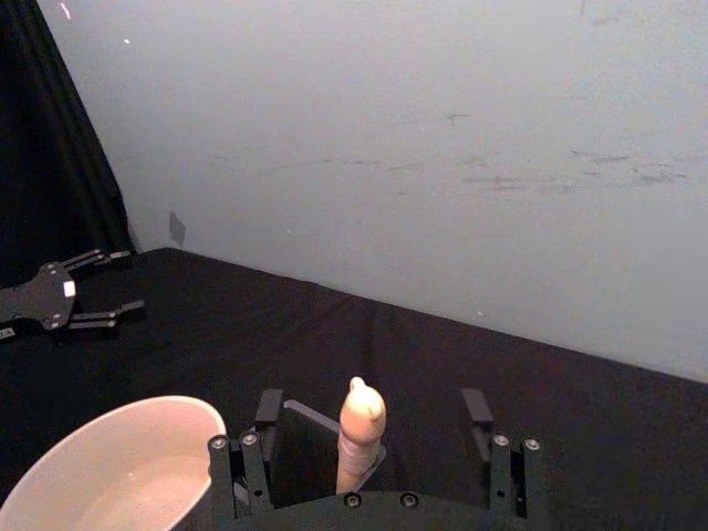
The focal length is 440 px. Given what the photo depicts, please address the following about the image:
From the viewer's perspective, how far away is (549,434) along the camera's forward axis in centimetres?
32.5

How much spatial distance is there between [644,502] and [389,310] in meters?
0.302

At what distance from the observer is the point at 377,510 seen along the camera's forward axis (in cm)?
9.6

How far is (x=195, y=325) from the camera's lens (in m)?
0.567

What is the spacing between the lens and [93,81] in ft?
2.646

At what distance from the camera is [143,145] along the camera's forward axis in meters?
0.788

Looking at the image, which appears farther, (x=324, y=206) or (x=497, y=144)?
(x=324, y=206)

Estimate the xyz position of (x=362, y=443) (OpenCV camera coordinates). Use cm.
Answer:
(0.4, 6.6, 16.3)

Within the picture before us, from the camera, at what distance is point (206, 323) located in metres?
0.565

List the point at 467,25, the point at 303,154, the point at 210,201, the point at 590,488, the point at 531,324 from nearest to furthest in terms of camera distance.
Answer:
the point at 590,488
the point at 467,25
the point at 531,324
the point at 303,154
the point at 210,201

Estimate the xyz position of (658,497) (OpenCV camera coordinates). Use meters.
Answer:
(0.193, 0.145, 0.271)

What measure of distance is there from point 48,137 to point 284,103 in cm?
62.6

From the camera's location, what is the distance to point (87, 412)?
0.433 m

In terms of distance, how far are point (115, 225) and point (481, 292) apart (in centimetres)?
83.7

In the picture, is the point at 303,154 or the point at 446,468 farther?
the point at 303,154

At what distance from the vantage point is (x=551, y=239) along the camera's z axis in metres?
0.388

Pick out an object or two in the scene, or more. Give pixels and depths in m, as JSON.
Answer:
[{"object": "spoon", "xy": [361, 426], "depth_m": 0.160}]

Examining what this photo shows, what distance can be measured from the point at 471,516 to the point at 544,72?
340 mm
